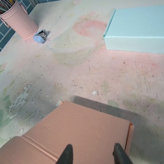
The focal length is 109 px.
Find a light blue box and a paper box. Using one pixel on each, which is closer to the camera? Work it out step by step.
Light blue box: pixel (139, 20), depth ~ 27.0 cm
Paper box: pixel (76, 128), depth ~ 18.0 cm
Comparison: 18.0 < 27.0
Answer: paper box
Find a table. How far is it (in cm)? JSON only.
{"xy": [151, 80], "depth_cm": 24.2}
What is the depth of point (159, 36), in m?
0.232
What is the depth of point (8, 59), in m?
0.491
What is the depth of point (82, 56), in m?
0.342
